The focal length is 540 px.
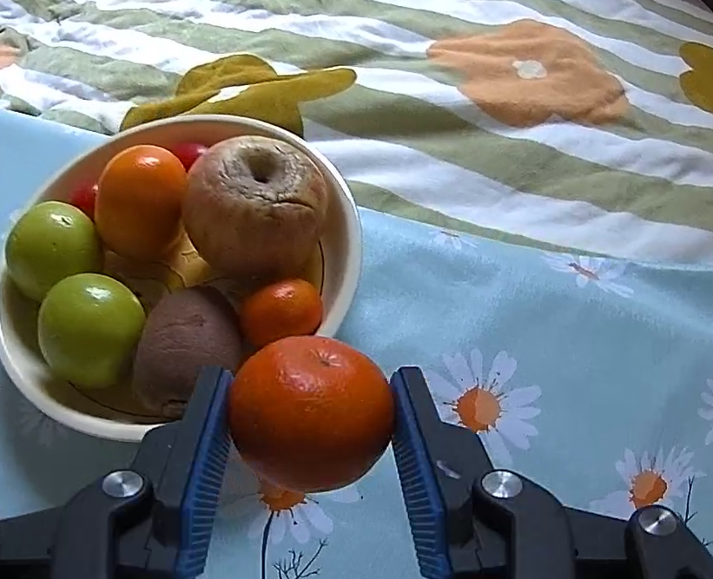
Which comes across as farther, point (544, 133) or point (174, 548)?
point (544, 133)

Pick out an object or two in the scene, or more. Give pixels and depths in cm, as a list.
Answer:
- tangerine [310,412]: 10.2 cm
- tablecloth [523,317]: 27.3 cm

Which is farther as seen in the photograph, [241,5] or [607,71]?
[241,5]

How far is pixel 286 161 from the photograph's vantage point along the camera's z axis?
0.807ft

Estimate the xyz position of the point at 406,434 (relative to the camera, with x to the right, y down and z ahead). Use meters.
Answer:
(0.010, 0.028, 0.099)

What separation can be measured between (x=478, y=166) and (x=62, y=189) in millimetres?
439

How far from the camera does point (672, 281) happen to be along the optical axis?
0.299 meters

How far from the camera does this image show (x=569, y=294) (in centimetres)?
28.0

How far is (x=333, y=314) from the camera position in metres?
0.233

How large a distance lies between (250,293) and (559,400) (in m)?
0.158

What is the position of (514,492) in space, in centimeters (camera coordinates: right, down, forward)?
(2.5, 3.2, 7.6)

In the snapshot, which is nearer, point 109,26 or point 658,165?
point 658,165

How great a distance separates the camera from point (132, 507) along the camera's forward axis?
7.0 centimetres

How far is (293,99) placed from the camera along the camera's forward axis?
599 mm

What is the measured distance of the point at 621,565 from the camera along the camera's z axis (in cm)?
6.6

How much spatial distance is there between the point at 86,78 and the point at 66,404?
668 millimetres

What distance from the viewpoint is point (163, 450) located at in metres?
0.086

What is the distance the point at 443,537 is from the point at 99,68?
2.747 ft
